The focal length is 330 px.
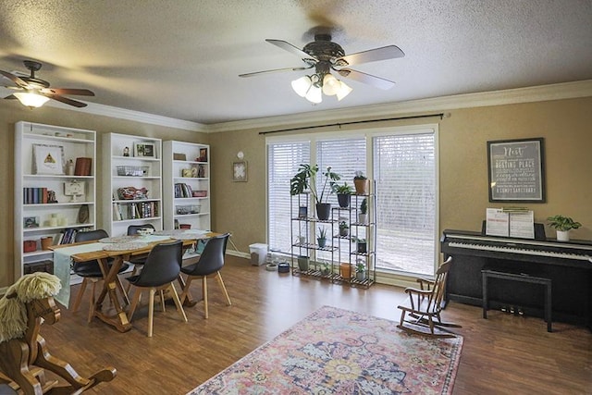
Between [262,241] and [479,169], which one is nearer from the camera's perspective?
[479,169]

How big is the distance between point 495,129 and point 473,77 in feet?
2.99

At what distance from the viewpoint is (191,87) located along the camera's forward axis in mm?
3887

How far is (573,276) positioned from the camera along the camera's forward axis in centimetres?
337

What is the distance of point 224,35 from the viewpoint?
250cm

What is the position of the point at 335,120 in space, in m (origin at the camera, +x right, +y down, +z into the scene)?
(0.61, -1.18, 5.14)

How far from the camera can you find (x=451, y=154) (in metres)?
4.28

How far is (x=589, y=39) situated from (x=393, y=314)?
2.91 m

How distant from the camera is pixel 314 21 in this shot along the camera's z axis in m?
2.28

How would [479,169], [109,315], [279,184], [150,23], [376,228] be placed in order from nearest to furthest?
[150,23] → [109,315] → [479,169] → [376,228] → [279,184]

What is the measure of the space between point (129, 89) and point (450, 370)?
14.3 feet

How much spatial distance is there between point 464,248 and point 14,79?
4.57 meters

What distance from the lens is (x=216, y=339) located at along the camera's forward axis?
9.82ft

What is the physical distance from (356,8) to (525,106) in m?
2.89

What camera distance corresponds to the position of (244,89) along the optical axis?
13.0 ft

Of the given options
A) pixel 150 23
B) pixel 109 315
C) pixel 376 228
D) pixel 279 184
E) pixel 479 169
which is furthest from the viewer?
pixel 279 184

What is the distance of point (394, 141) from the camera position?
4.68 m

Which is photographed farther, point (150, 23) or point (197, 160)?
point (197, 160)

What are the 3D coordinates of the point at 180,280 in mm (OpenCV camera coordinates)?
(-1377, 996, 3988)

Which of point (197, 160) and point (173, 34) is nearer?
point (173, 34)

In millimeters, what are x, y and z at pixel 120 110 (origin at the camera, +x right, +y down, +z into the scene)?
(-2696, -1337, 5129)

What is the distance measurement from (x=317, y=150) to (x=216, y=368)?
11.8ft

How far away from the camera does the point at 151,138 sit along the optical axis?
5539 millimetres
